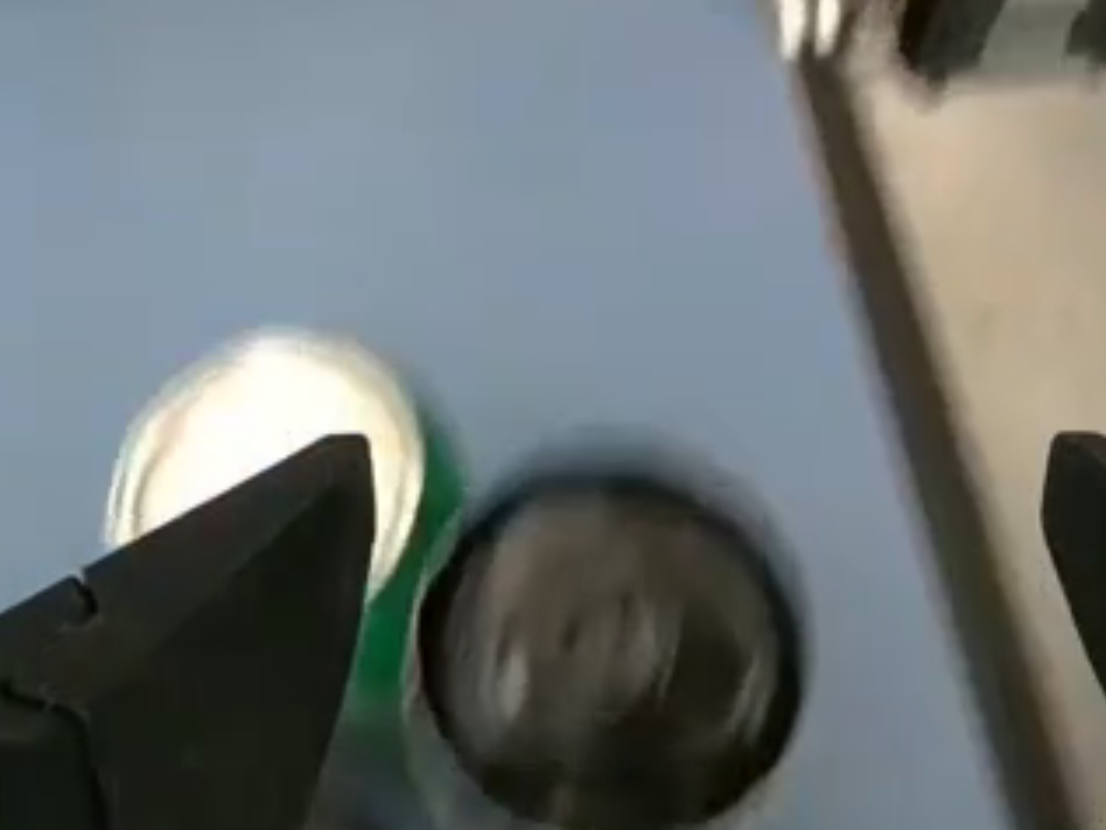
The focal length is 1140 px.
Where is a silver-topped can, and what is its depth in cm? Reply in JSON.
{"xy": [603, 653], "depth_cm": 15.4}
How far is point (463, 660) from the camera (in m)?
0.152
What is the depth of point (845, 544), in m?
0.310
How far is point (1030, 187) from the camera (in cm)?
127.6
